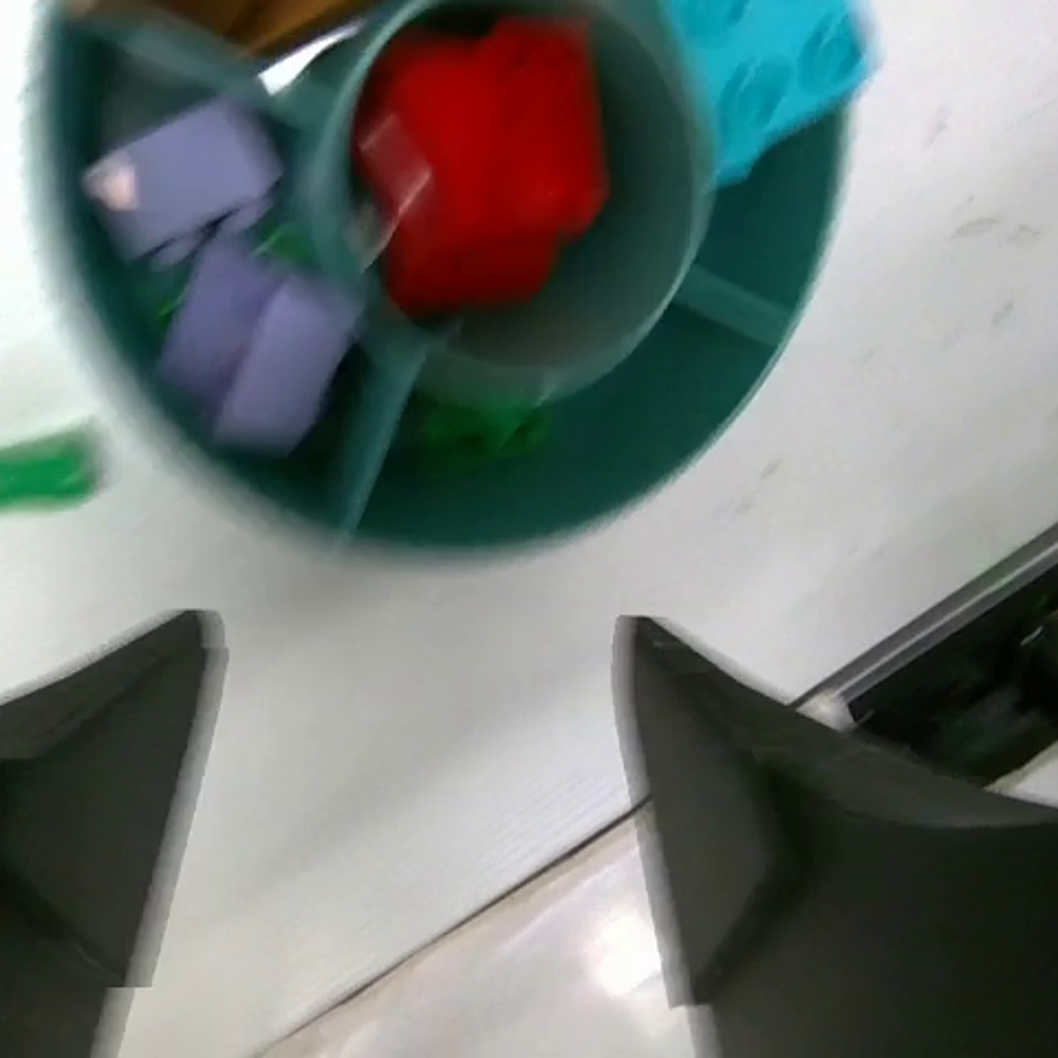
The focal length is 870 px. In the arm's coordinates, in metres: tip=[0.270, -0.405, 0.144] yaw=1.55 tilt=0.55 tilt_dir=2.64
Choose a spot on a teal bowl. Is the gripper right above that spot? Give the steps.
Teal bowl: pixel (624, 435)
Spot straight below the gripper: (372, 551)
Offset right in the image ≈ 0.064 m
Offset up in the image ≈ 0.016 m
Image right, in the arm's axes = (cos(yaw), sin(yaw)) = (cos(1.55), sin(1.55)) = (0.021, 1.000)
Image up, in the arm's axes = (-sin(yaw), cos(yaw)) = (-1.000, 0.021)
Move = offset right × image right + offset up × image up = 0.064 × (0.021, 1.000) + 0.016 × (-1.000, 0.021) = (-0.015, 0.064) m
New position = tip + move = (0.270, -0.405) + (-0.015, 0.064) = (0.255, -0.341) m
Length of the move = √((-0.015)² + 0.064²) = 0.066 m
Lined up (within 0.02 m)? 0.066 ≥ 0.02, so no
